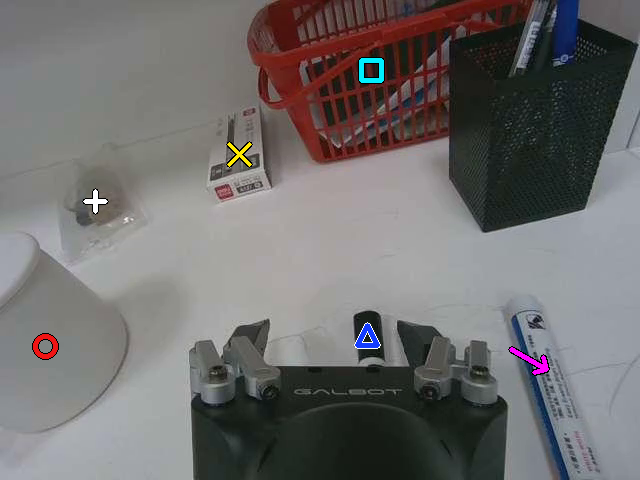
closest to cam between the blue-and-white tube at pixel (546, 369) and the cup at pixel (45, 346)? The blue-and-white tube is closest.
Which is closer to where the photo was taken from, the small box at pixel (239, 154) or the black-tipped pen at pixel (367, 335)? The black-tipped pen, it seems.
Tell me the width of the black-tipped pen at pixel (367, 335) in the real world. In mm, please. Something like 16 millimetres.
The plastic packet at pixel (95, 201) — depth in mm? Approximately 407 millimetres.
